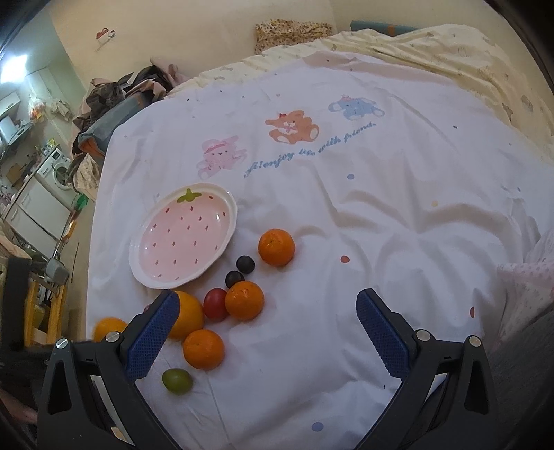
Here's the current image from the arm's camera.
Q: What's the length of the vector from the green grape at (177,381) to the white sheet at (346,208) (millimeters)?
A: About 288 mm.
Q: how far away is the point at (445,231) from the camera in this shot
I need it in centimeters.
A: The camera is 19.3 cm from the point at (445,231).
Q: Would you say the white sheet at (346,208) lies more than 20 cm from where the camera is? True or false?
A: true
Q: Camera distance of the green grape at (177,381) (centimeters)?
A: Estimated at 16.4 cm.
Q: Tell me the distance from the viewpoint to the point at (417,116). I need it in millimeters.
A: It's roughly 311 mm from the lens.
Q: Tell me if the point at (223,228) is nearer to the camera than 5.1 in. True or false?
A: false
